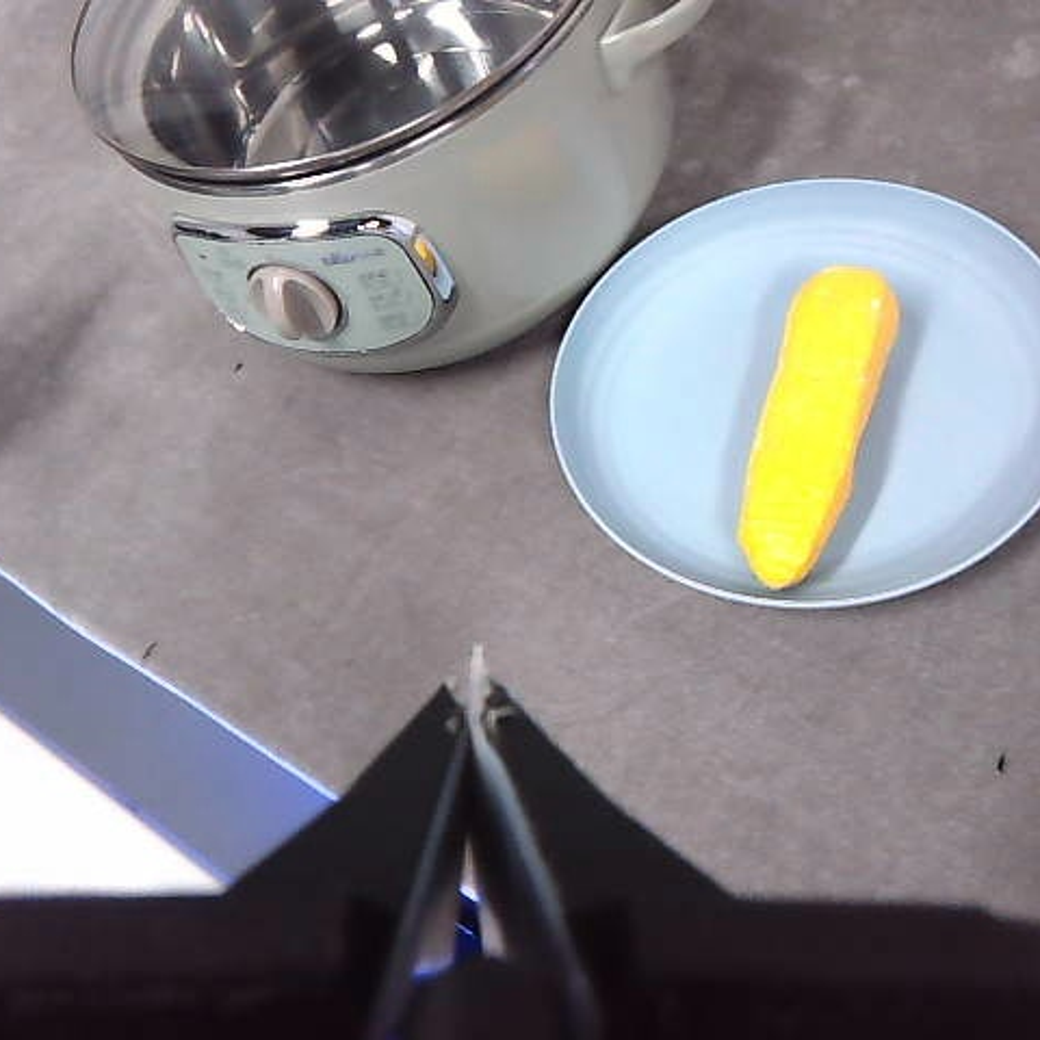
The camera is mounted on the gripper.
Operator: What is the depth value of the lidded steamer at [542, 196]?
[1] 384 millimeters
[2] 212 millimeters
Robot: 1
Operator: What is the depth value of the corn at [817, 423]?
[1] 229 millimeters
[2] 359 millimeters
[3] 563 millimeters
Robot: 2
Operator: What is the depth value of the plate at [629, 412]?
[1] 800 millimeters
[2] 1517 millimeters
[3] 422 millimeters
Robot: 3
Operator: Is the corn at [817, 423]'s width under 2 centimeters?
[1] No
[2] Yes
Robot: 1
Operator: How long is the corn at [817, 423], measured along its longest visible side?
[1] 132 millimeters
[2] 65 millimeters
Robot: 1
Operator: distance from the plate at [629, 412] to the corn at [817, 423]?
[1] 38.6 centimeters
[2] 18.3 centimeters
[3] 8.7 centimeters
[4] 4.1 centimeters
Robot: 3
